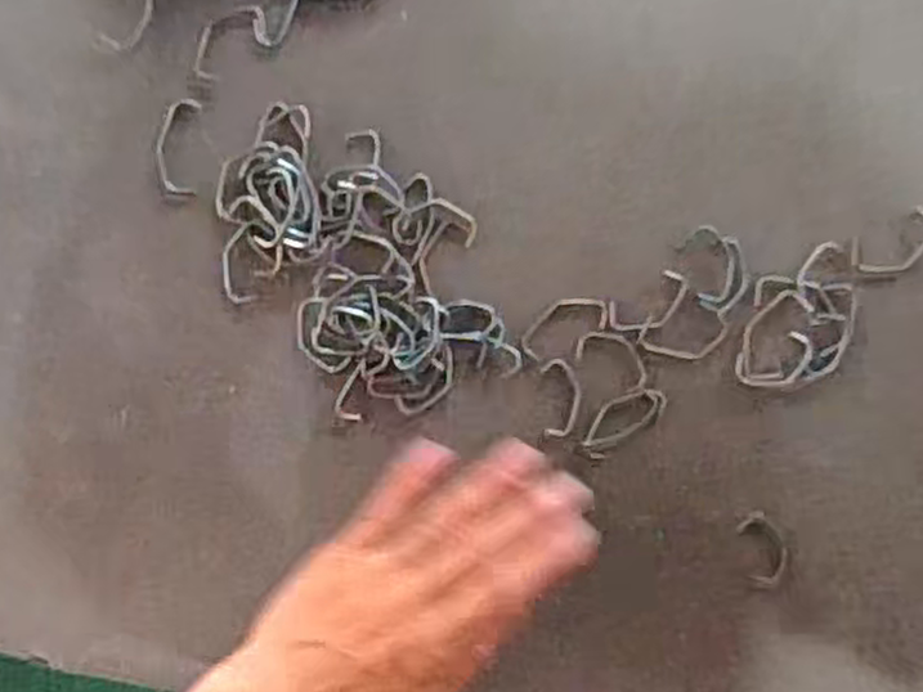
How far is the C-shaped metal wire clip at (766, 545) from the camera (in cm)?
42.3
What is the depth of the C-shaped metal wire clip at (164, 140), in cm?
39.9
